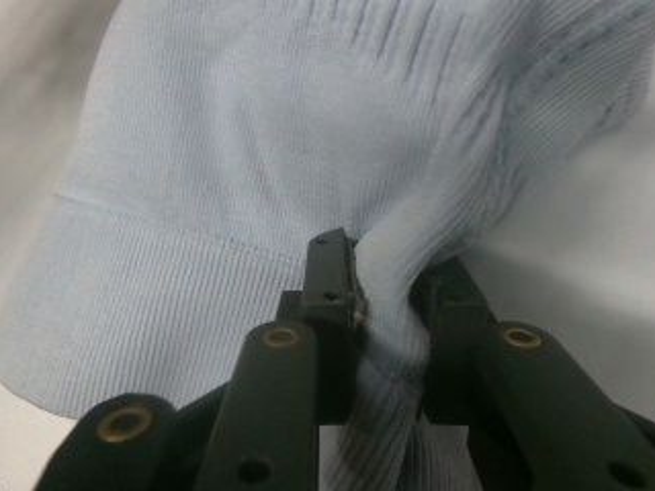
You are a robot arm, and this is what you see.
- From where this photo was taken, how far away is the ribbed hem at (x=205, y=277)?
- 0.121 m
- From where this photo was taken, how far away is the spot at (x=93, y=287)?
- 0.128 m
- From where this photo was taken, how far away is the spot at (x=561, y=244)?
- 0.112 m
- From where this photo was taken, how far away is the spot at (x=5, y=277)?
- 0.174 m
- From where this photo was taken, how far away is the spot at (x=193, y=442)?
- 0.063 m
